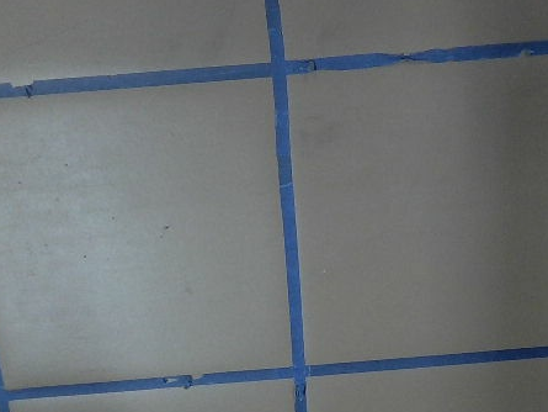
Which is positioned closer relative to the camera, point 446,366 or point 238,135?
point 238,135

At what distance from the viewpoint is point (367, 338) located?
18.03 inches

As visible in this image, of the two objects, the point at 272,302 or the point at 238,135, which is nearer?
the point at 238,135

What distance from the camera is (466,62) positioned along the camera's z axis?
16.26 inches

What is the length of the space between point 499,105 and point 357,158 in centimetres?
11.0

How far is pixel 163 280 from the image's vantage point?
44.7 centimetres

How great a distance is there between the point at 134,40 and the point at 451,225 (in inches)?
10.61

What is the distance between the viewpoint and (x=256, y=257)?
0.443 m

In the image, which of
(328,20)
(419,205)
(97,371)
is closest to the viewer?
(328,20)

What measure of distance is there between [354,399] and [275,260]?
137 mm

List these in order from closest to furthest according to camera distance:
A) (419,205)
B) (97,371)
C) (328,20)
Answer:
1. (328,20)
2. (419,205)
3. (97,371)

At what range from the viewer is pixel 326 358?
0.462 m

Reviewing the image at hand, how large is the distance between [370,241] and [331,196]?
0.046 metres

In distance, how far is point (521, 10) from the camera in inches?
15.97

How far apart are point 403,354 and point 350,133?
185mm

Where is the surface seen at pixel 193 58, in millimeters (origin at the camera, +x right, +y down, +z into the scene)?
(-57, -104, 412)

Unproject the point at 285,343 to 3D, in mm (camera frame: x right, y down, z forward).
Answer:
(9, 111, 459)

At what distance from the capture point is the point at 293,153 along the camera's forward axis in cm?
42.7

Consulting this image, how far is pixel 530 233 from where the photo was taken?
440mm

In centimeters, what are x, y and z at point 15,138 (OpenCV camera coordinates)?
(-18.8, -4.9, 42.4)

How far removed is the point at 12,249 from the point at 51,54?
149 mm

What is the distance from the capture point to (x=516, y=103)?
41.9 centimetres

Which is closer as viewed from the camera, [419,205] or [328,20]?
[328,20]
